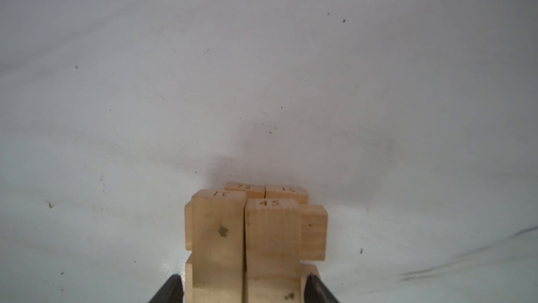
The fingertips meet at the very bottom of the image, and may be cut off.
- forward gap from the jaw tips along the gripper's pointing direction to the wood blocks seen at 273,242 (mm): 7
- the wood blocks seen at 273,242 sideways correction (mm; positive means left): -15
